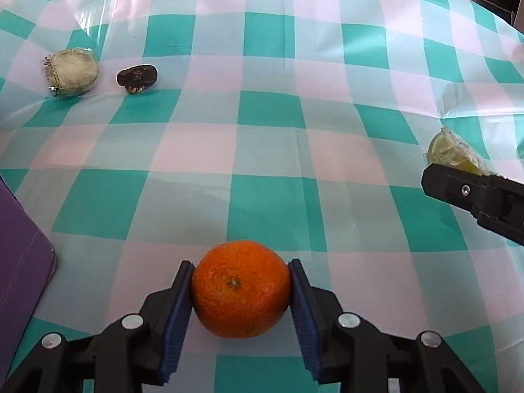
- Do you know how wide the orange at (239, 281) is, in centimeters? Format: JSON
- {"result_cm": 3.6}
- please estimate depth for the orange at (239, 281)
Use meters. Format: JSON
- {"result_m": 0.096}
